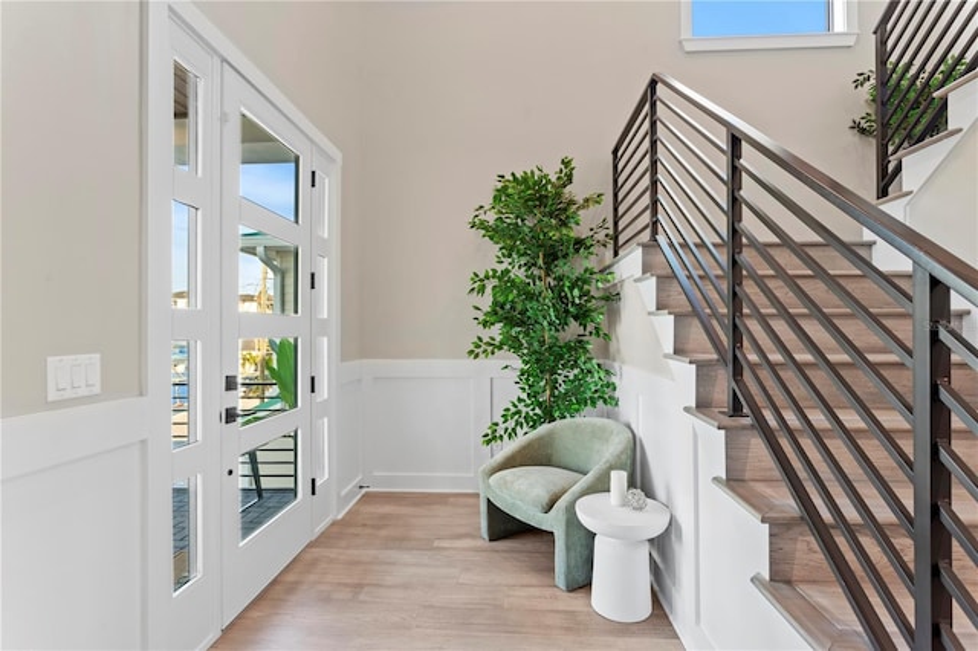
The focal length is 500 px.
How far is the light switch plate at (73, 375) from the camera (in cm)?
128.9
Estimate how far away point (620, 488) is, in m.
2.191
